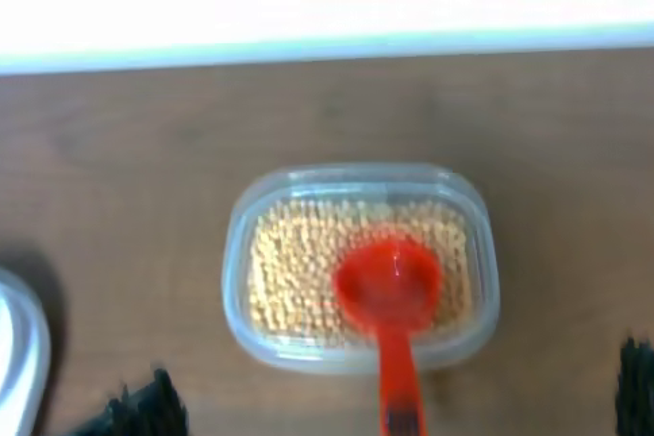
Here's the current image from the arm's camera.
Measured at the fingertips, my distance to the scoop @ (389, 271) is 19 centimeters.
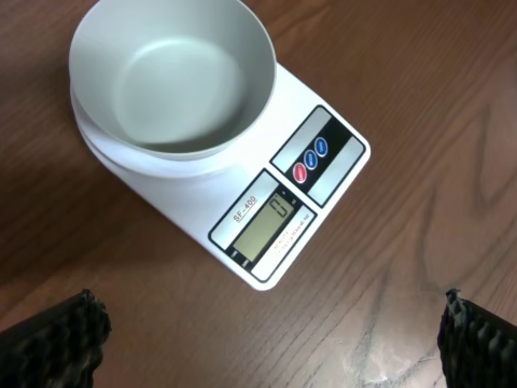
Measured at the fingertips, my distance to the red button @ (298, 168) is 19 centimeters.
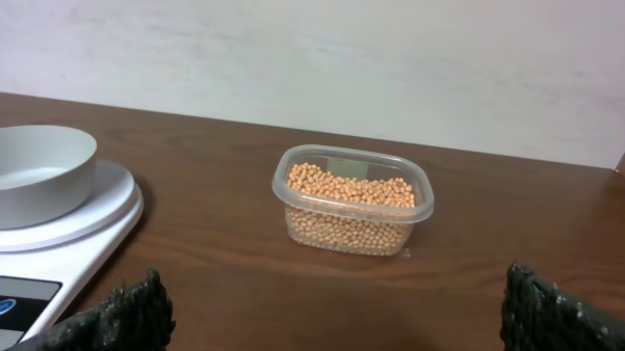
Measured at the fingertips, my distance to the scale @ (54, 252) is 29 centimeters.
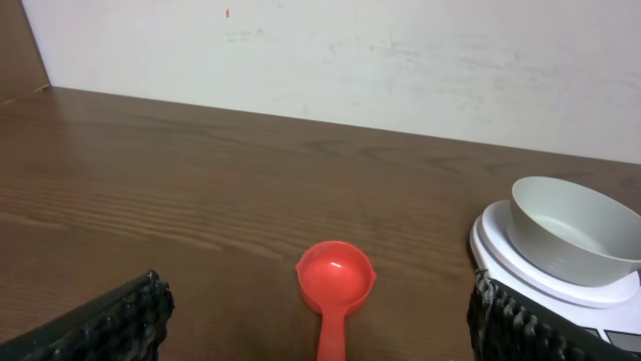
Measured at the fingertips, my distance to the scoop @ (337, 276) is 21 centimeters.
